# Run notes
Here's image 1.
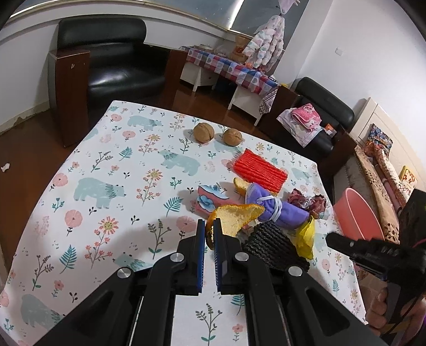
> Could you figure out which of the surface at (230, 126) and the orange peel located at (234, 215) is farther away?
the surface at (230, 126)
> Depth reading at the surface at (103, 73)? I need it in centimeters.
approximately 78.6 centimetres
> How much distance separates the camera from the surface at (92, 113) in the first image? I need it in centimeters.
approximately 73.8 centimetres
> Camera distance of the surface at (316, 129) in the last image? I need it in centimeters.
approximately 134.0 centimetres
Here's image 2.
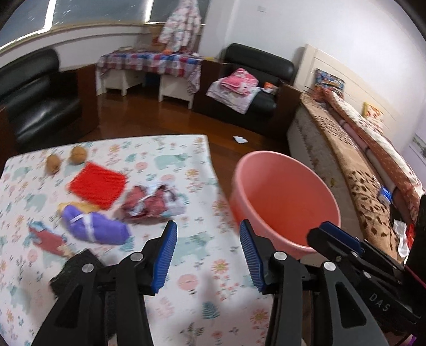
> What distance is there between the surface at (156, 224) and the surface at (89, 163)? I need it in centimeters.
approximately 16.5 centimetres
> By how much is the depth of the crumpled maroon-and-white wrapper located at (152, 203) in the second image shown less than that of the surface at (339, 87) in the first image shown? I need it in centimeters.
129.8 centimetres
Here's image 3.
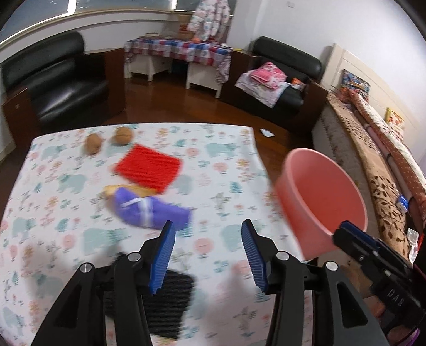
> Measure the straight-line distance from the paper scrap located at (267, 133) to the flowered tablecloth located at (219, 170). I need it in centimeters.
approximately 119.4 centimetres
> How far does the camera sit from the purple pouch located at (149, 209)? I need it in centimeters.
approximately 18.5 centimetres
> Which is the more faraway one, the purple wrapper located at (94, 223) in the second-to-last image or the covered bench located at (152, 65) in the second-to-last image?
the covered bench
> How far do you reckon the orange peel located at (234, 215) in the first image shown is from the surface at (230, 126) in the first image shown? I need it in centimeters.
approximately 149.5 centimetres
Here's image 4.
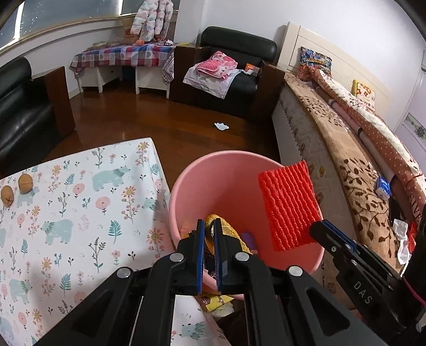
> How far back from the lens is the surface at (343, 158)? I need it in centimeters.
approximately 43.6 centimetres
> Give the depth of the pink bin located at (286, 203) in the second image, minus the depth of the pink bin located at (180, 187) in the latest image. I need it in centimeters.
18.2 centimetres
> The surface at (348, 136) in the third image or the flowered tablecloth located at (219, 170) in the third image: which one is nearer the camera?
the flowered tablecloth located at (219, 170) in the third image
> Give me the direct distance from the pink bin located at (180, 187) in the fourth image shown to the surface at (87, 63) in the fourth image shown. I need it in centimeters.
approximately 205.0 centimetres
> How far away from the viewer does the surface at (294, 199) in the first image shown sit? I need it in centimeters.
approximately 24.8 centimetres
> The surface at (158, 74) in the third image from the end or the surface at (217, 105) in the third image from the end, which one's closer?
the surface at (217, 105) in the third image from the end
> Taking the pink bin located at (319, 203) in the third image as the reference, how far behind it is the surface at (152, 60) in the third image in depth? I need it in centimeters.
approximately 119.5 centimetres
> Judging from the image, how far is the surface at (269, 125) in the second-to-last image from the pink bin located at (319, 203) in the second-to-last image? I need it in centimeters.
approximately 122.5 centimetres
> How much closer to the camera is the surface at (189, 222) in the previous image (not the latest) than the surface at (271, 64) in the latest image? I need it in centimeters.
117.9 centimetres
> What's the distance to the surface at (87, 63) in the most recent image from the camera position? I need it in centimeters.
approximately 119.2 centimetres
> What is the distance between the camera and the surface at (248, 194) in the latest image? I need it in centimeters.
approximately 32.3 centimetres
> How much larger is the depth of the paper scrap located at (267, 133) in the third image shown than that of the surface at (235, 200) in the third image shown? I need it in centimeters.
approximately 109.6 centimetres
